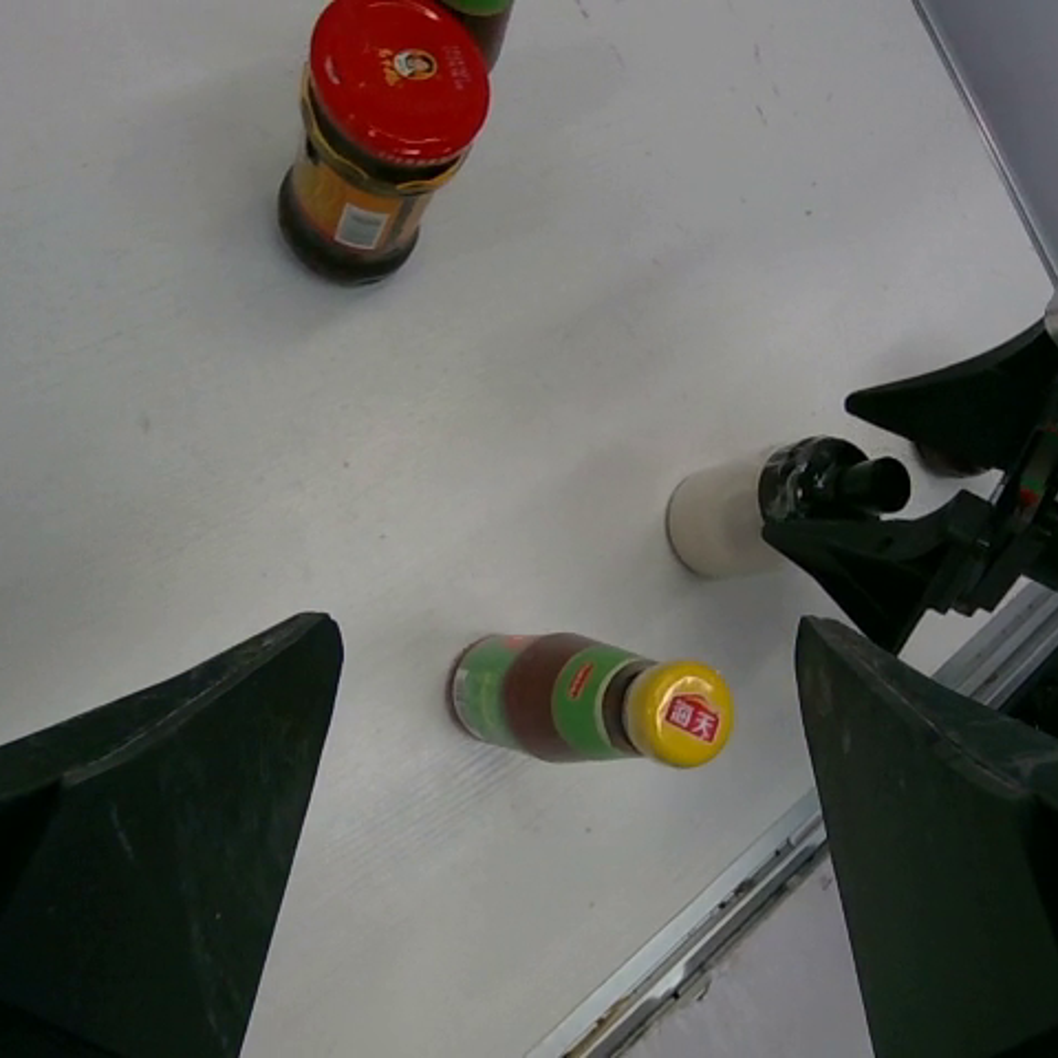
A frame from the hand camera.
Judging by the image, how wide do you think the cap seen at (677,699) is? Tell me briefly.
I'd put it at 3.5 cm.

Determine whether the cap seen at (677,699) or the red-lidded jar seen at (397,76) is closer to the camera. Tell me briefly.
The cap is closer.

